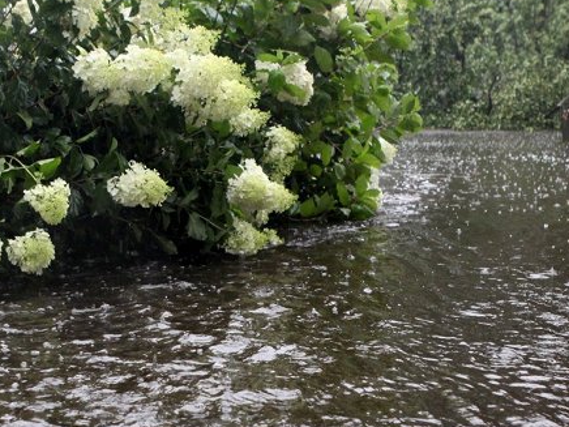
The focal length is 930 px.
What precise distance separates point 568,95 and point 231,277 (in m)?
20.5

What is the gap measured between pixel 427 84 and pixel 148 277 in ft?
74.9

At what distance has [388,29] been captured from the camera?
5.88 metres

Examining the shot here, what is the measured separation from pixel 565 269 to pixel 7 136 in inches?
105

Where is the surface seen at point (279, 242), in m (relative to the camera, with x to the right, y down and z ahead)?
(-0.03, 0.17, 5.30)

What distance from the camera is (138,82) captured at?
4145 mm

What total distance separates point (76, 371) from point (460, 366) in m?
1.17

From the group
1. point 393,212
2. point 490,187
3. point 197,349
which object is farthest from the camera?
point 490,187

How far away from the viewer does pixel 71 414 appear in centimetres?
236

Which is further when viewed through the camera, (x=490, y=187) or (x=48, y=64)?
(x=490, y=187)

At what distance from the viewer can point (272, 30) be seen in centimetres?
534

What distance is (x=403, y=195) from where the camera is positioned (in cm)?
804

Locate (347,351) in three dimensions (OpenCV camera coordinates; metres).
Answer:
(0.20, 0.45, 2.98)

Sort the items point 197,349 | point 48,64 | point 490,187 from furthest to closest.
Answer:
point 490,187 → point 48,64 → point 197,349

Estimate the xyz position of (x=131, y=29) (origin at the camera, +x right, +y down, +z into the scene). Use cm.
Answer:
(-74, -88, 451)

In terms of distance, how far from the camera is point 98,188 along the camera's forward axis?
4.25 meters

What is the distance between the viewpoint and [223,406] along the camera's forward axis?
7.99 ft

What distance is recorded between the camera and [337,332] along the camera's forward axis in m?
3.25

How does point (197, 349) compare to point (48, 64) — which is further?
point (48, 64)

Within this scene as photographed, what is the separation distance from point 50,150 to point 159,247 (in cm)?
96

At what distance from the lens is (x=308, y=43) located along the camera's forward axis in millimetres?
5286

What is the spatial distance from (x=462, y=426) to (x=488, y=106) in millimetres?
23158
